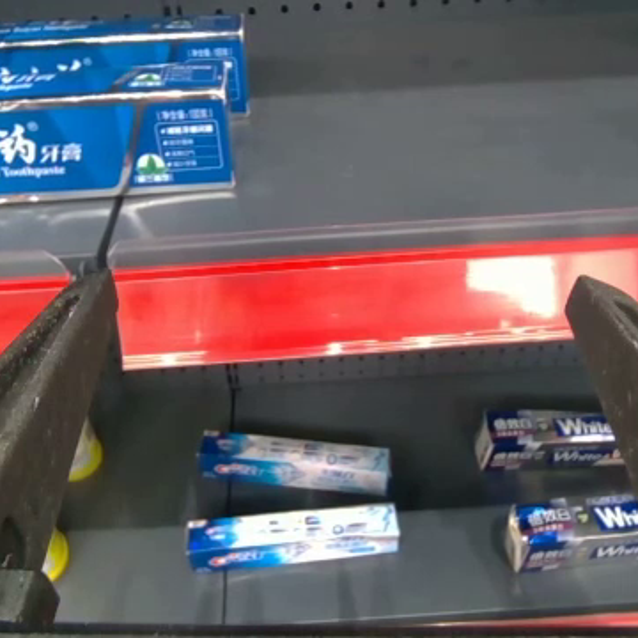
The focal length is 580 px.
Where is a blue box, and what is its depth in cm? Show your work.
Pixel: (50, 135)
Opposite edges: (1, 76), (9, 202)
Size in the image = sqrt((9 - 1)^2 + (202 - 76)^2) = 126 px
Real size: about 5.4 cm
Distance = focal length * real size / size in the image = 580 * 5.4 / 126 = 24.9 cm
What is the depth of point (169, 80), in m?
0.246
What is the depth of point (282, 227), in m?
0.235
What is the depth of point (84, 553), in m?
0.583
